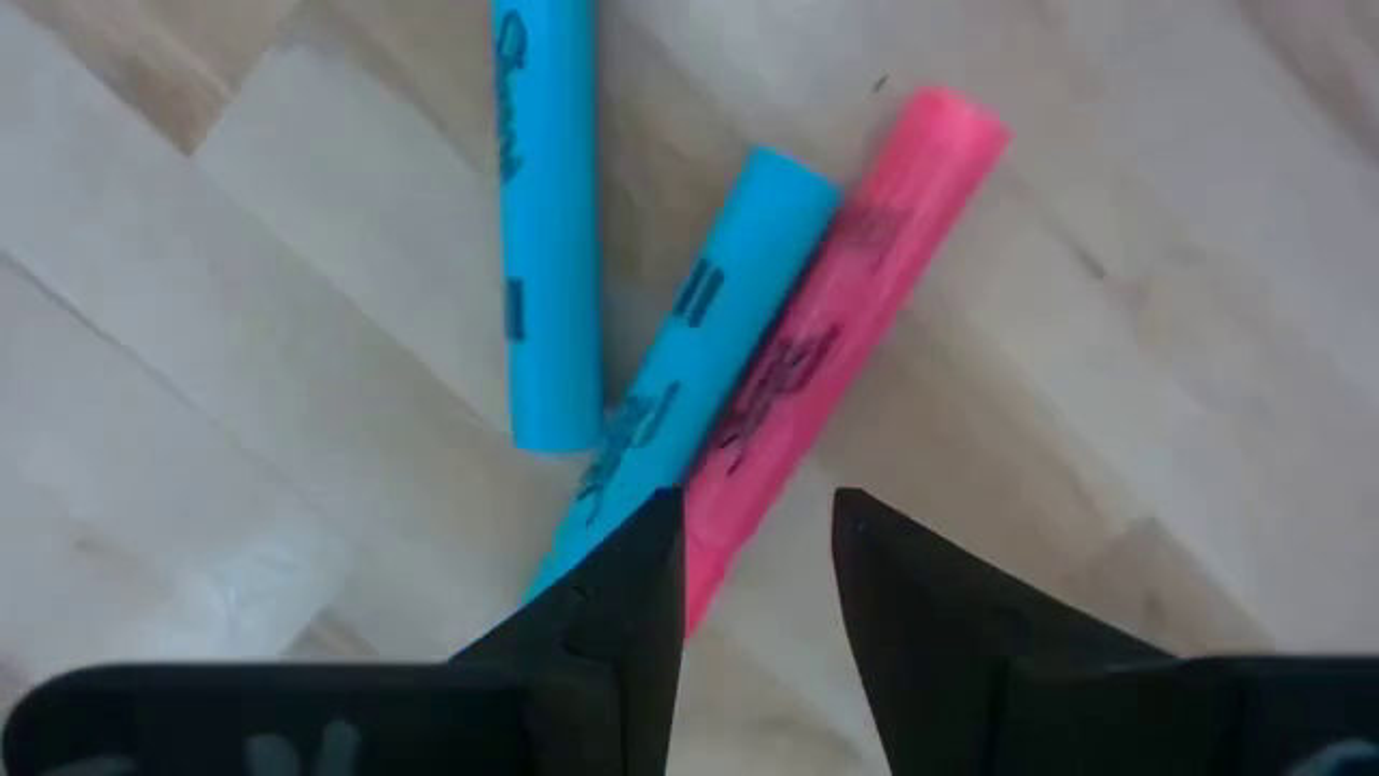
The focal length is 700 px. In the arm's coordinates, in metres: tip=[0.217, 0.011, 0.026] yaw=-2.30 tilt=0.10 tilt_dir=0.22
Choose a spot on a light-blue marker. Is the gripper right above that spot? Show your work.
Light-blue marker: pixel (690, 365)
Where the gripper would land: (759, 451)
Gap right in the image ≈ -0.013 m
Gap up in the image ≈ 0.016 m
Image right, in the arm's axes = (cos(yaw), sin(yaw)) = (cos(-2.30), sin(-2.30)) = (-0.666, -0.746)
Image up, in the arm's axes = (-sin(yaw), cos(yaw)) = (0.746, -0.666)
Move = gap right × image right + gap up × image up = -0.013 × (-0.666, -0.746) + 0.016 × (0.746, -0.666) = (0.021, -0.001) m
Target = tip + move = (0.217, 0.011) + (0.021, -0.001) = (0.238, 0.010) m
Distance to move = √(0.021² + (-0.001)²) = 0.021 m
Lined up (within 0.02 m)? 0.021 ≥ 0.02, so no
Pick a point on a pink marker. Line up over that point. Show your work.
Pink marker: pixel (830, 348)
Where the gripper would land: (759, 451)
Gap right in the image ≈ 0.012 m
Gap up in the image ≈ 0.020 m
Image right, in the arm's axes = (cos(yaw), sin(yaw)) = (cos(-2.30), sin(-2.30)) = (-0.666, -0.746)
Image up, in the arm's axes = (-sin(yaw), cos(yaw)) = (0.746, -0.666)
Move = gap right × image right + gap up × image up = 0.012 × (-0.666, -0.746) + 0.020 × (0.746, -0.666) = (0.007, -0.022) m
Target = tip + move = (0.217, 0.011) + (0.007, -0.022) = (0.224, -0.011) m
Distance to move = √(0.007² + (-0.022)²) = 0.023 m
Lined up before moving (within 0.02 m)? 0.023 ≥ 0.02, so no
